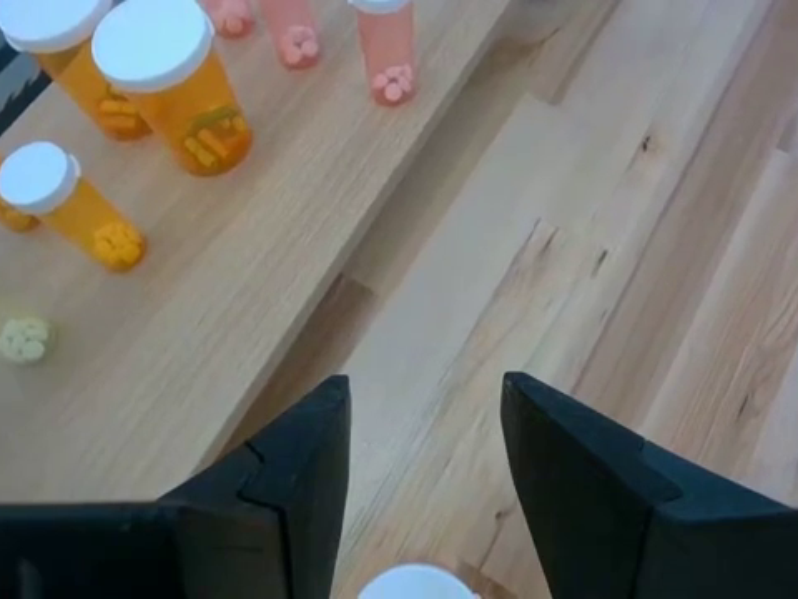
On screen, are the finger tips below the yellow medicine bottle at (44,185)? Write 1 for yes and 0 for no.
1.
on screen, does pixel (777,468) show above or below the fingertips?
Pixel (777,468) appears below the fingertips in the frame.
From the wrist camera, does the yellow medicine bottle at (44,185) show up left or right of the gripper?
Left for the yellow medicine bottle at (44,185).
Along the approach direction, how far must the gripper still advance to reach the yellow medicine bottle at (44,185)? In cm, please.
Approximately 9.7 cm.
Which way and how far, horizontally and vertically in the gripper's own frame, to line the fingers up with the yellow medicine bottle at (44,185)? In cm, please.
Shift 12.9 cm to the left and 3.0 cm up.
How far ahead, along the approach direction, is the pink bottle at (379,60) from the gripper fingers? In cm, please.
Approximately 16.8 cm.
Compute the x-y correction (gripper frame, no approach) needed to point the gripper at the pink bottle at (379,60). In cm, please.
The in-plane displacement from the gripper axis to the pink bottle at (379,60) amounts to 0.9 cm to the left and 7.6 cm up.
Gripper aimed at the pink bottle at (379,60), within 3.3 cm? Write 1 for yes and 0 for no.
0
